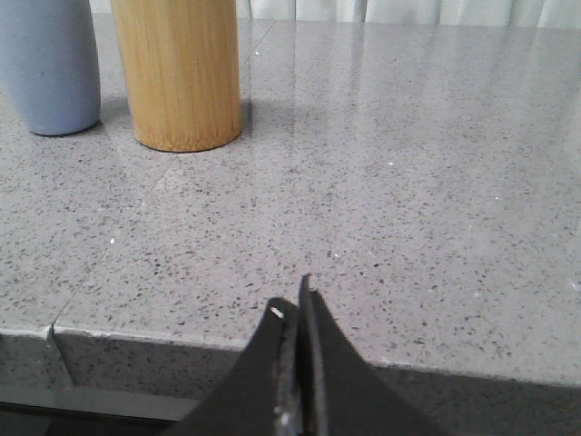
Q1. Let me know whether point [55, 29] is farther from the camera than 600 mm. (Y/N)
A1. N

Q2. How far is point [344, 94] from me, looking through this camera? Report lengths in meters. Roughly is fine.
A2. Depth: 0.43 m.

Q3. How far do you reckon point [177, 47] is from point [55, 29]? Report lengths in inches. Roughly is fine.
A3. It's about 3 in.

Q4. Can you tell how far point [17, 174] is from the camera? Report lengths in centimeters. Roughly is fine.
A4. Close to 29 cm.

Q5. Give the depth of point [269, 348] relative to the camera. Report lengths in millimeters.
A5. About 86 mm from the camera.

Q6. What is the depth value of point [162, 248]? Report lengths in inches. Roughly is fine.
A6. Looks like 9 in.

